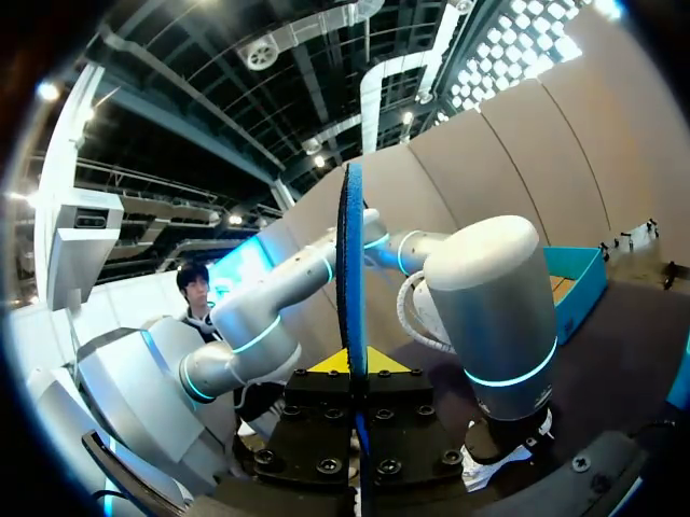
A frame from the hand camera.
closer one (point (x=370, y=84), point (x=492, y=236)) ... Point (x=492, y=236).
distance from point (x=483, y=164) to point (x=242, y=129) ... 476 cm.
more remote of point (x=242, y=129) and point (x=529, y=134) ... Point (x=242, y=129).
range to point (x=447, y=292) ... 14 cm.
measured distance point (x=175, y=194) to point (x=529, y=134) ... 683 cm.
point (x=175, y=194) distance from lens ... 413 cm.
